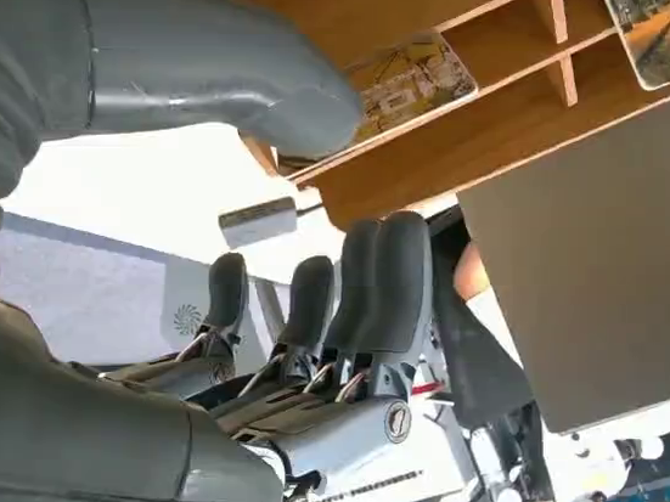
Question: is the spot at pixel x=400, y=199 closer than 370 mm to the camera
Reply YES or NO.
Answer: YES

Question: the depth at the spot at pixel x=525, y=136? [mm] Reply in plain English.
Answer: The spot at pixel x=525, y=136 sits about 194 mm away.

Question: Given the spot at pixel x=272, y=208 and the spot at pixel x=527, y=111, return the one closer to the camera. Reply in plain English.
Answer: Going with the spot at pixel x=527, y=111.

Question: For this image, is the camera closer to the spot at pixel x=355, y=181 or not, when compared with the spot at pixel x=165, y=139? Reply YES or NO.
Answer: YES

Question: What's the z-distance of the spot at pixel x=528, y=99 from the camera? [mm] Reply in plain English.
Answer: It's 198 mm away.

